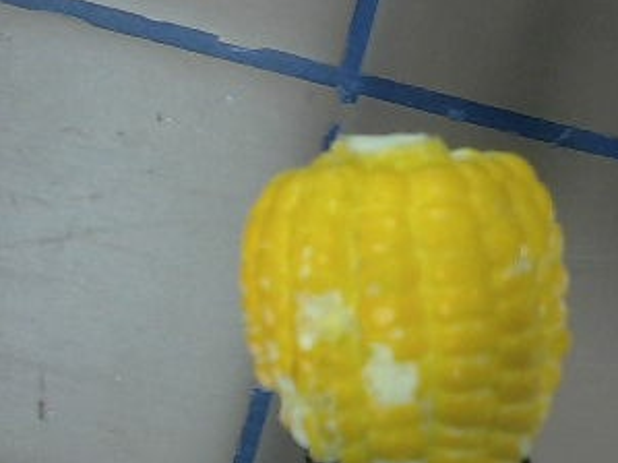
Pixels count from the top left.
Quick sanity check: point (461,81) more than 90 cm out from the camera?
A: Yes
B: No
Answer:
B
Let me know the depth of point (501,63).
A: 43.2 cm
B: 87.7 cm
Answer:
A
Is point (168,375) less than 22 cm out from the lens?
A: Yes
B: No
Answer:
B
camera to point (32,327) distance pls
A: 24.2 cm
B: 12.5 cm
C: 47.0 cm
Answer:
C
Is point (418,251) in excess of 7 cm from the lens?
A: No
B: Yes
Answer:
B
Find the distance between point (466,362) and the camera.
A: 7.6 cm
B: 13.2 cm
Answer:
B
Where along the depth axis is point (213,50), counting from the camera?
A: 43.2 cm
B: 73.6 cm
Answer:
A
